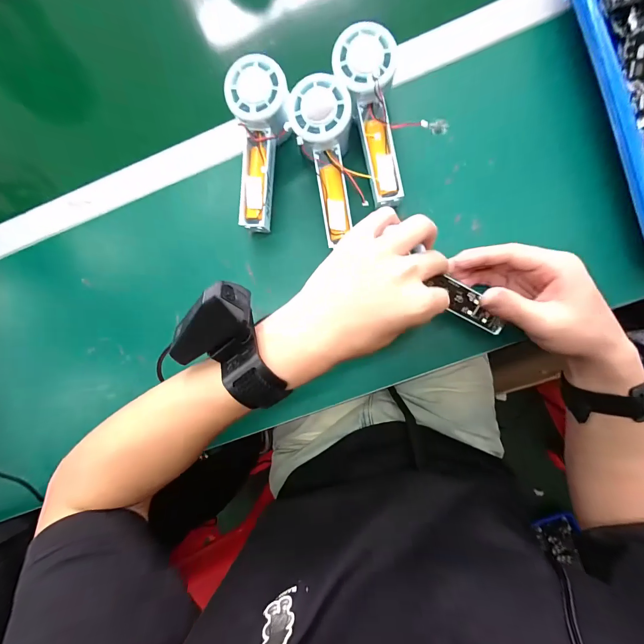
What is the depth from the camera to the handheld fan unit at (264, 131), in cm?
31.5
